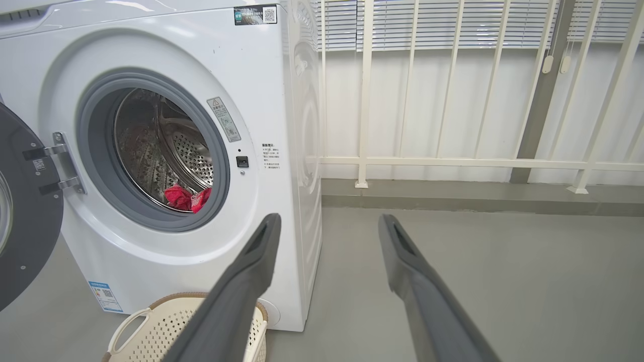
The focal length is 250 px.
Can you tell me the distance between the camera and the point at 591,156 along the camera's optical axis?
47.06 inches

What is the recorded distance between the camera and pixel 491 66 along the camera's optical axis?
122.9 cm

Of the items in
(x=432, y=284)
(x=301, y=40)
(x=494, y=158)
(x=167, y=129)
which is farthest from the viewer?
(x=494, y=158)

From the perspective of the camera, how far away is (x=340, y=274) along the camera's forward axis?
895mm

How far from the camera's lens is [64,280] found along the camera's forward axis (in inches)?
34.91

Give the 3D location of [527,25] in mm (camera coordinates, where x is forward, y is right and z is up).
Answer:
(1079, 966, 818)

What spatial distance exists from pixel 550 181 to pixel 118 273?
208.1cm

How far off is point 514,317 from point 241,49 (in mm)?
957

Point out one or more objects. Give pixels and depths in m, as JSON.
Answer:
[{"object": "white railing", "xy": [453, 160], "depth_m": 1.358}, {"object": "white washing machine", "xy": [282, 100], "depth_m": 0.417}, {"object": "cream basket", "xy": [151, 327], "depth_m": 0.578}]

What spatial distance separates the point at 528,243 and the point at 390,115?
36.61 inches

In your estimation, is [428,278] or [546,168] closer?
[428,278]

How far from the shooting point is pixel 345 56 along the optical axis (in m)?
1.337

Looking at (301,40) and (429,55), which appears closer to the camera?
(301,40)

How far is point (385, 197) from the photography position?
53.52 inches

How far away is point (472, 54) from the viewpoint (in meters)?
1.228

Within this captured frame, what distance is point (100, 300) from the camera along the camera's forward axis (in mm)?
702

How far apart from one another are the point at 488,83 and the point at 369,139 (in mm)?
677

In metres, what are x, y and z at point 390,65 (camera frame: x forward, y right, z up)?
(1.338, 0.387, 0.751)
